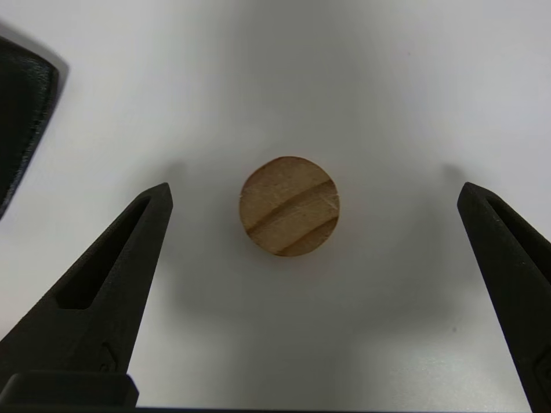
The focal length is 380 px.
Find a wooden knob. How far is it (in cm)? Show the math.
Pixel: (290, 200)
Edge pixels: (251, 239), (327, 174)
Size in the image = sqrt((327 - 251)**2 + (239 - 174)**2) = 100 px
Real size ~ 3.4 cm
Distance = focal length * real size / size in the image = 380 * 3.4 / 100 = 12.9 cm
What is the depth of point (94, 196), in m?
0.152
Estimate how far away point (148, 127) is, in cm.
15.3
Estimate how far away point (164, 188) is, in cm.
11.8
